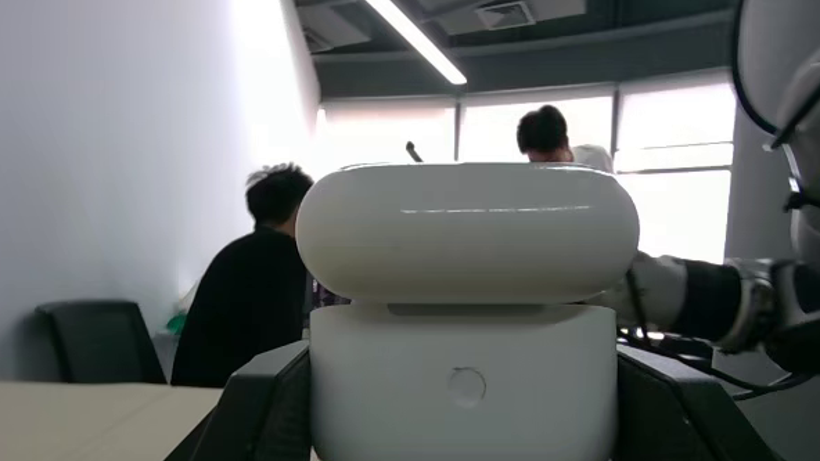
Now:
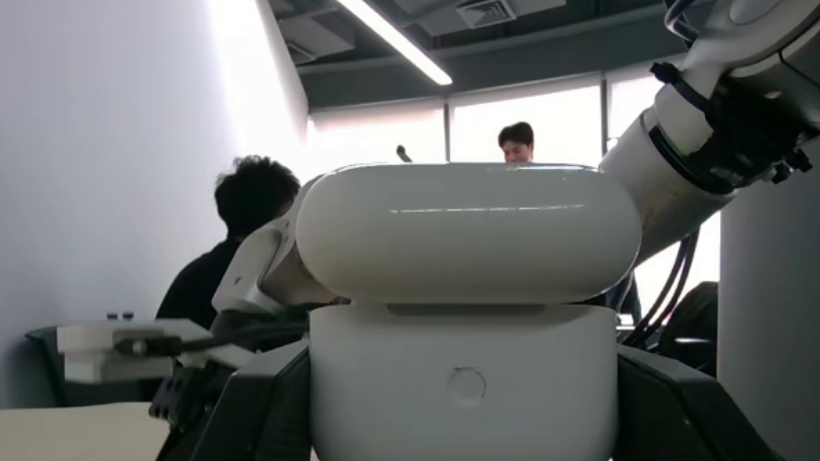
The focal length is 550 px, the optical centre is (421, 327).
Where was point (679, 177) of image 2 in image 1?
moved
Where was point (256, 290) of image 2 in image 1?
moved
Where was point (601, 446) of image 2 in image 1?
on the gripper
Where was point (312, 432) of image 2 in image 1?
on the gripper
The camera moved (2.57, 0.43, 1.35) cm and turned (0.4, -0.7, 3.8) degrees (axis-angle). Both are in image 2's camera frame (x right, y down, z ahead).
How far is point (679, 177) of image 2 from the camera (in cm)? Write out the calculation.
Same point in image 1: it moved, so can't triangulate
Depth ≈ 29.2 cm
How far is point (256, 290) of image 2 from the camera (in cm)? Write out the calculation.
Same point in image 1: it moved, so can't triangulate
Depth ≈ 31.6 cm
